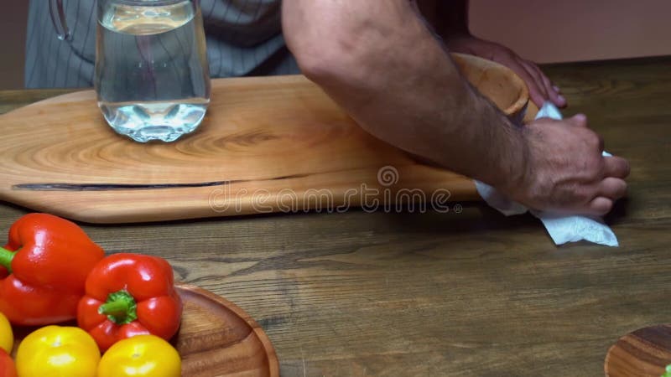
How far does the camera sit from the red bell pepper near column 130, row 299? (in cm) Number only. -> 109.3
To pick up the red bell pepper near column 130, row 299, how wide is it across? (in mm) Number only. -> 83
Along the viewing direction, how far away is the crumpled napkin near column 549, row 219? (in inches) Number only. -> 50.7
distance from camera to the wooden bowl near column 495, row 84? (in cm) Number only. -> 137.4
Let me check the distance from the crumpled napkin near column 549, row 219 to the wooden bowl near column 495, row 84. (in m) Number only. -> 0.170
